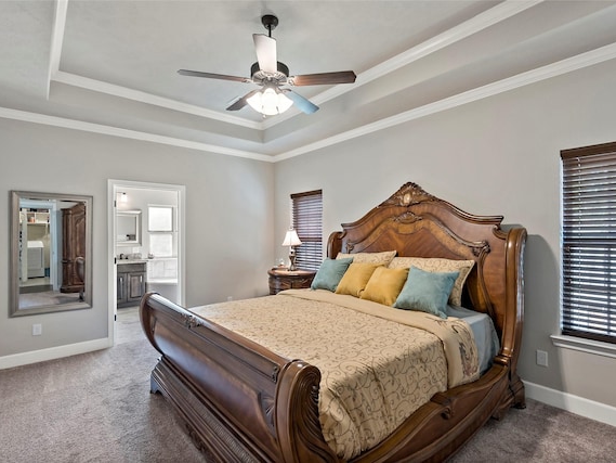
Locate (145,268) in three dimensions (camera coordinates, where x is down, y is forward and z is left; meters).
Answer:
(0.71, 6.48, 3.13)

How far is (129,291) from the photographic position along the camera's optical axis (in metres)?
6.34

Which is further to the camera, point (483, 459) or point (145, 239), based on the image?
point (145, 239)

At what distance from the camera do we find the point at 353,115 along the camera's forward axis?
3.80 m

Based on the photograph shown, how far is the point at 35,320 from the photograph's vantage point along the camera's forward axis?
3.72 metres

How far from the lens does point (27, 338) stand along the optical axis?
12.0 ft

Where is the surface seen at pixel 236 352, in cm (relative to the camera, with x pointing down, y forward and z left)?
(61, 168, 36)

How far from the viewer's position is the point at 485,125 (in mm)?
3116

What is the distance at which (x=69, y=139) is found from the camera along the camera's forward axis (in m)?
3.90

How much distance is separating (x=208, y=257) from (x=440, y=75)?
3.78m

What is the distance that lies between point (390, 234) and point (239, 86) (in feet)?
7.64

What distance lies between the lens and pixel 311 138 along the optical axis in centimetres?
467

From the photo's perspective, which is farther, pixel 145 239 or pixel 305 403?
pixel 145 239

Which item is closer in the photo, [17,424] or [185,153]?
[17,424]

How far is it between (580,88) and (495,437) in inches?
104

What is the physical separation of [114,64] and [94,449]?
10.5ft

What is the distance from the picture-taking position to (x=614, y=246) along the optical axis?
2.45 metres

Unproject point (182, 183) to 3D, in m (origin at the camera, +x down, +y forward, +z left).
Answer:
(-0.67, 4.74, 1.77)

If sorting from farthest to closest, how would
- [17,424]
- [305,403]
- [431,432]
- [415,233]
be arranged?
1. [415,233]
2. [17,424]
3. [431,432]
4. [305,403]

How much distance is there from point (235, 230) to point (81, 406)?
301 cm

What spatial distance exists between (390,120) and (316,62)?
115 centimetres

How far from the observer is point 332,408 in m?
1.43

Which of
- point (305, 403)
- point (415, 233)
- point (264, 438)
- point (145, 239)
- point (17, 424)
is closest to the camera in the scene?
point (305, 403)
